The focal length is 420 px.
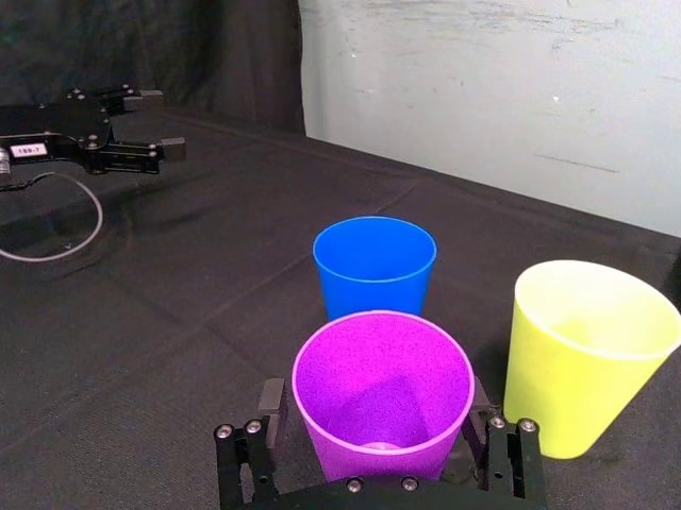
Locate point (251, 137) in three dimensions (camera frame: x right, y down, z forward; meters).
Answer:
(-0.141, -0.188, 0.633)

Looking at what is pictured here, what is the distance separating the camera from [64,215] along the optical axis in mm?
433

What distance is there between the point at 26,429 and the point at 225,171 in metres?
0.361

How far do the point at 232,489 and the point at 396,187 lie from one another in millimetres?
382

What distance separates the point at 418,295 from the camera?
21.4 centimetres

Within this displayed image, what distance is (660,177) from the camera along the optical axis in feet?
1.875

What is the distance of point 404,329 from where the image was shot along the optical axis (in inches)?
6.82

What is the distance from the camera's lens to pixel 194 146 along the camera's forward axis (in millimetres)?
606

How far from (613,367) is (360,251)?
14.2cm

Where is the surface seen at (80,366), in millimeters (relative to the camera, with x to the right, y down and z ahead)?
(-166, 66, 261)

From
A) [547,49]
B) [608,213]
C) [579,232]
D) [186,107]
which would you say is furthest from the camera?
[186,107]

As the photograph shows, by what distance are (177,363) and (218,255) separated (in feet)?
0.408

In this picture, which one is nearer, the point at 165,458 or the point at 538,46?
the point at 165,458

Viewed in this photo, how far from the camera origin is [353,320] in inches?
6.82

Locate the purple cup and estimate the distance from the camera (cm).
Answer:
(382, 371), 18.3 cm

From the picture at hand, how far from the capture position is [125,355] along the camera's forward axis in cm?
26.8

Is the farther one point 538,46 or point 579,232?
point 538,46

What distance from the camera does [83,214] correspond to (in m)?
0.432
